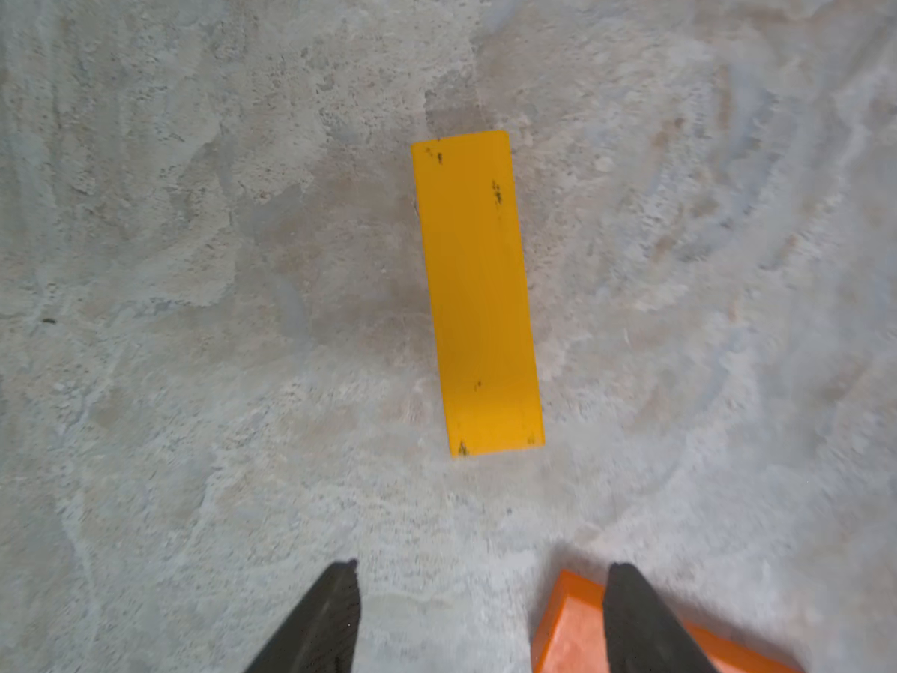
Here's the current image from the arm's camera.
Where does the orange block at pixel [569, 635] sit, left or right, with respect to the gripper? Right.
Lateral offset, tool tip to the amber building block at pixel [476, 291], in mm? Left: 2 mm.
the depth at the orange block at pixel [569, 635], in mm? Approximately 153 mm.
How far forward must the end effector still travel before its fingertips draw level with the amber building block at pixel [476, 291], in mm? Approximately 70 mm.
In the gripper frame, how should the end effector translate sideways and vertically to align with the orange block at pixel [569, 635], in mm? Right: 27 mm, then down: 67 mm.
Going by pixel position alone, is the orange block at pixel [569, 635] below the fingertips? Yes.
